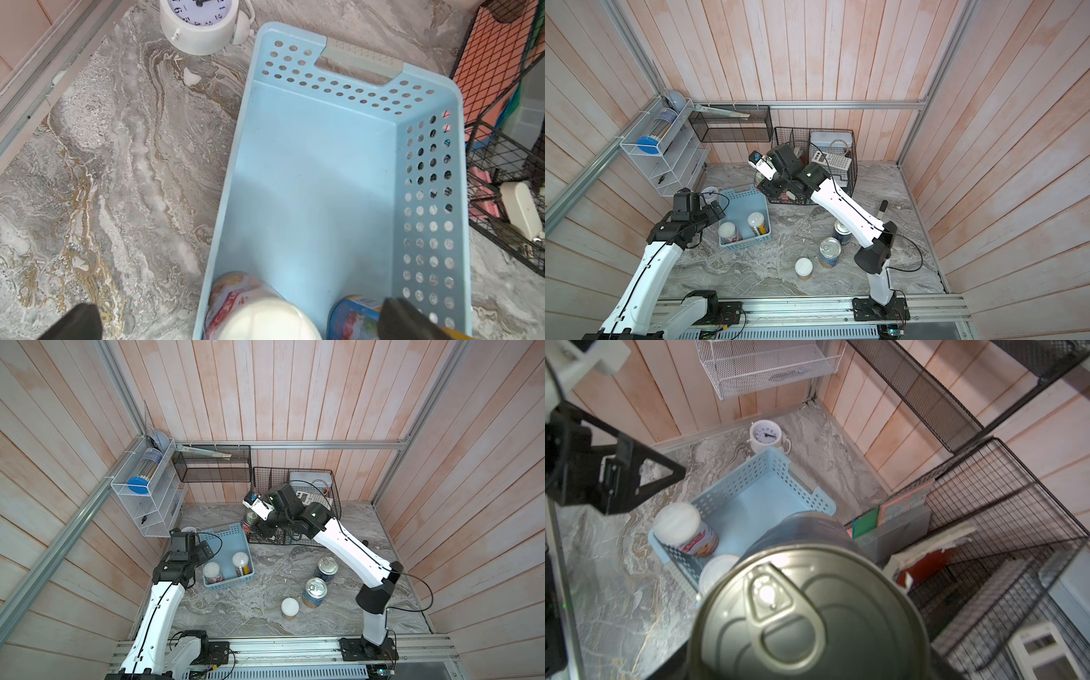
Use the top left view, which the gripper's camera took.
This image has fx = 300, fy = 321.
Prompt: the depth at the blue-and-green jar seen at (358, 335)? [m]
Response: Maybe 0.261 m.

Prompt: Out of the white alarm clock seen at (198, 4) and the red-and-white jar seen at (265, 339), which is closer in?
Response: The red-and-white jar is closer.

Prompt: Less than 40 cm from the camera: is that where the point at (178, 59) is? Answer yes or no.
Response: Yes.

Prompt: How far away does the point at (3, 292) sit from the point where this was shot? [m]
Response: Its depth is about 0.235 m.

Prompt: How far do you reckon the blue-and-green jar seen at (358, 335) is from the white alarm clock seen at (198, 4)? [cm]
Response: Roughly 33.2 cm in a straight line.

